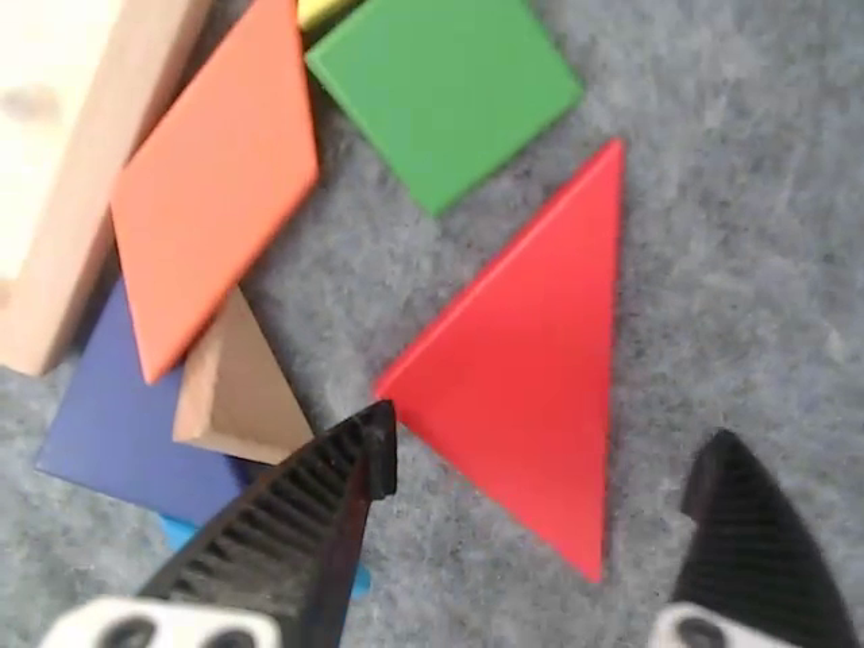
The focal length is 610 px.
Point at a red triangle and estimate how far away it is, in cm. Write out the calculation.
Pixel: (527, 351)
Opposite edges: (405, 349), (612, 360)
Apparent size = √((612 - 405)² + (360 - 349)²) = 207 px
Physical size ≈ 4.3 cm
Depth = focal length · physical size / apparent size = 610 · 4.3 / 207 = 12.7 cm
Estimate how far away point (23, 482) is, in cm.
13.6
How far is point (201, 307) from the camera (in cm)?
11.2
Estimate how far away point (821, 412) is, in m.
0.136
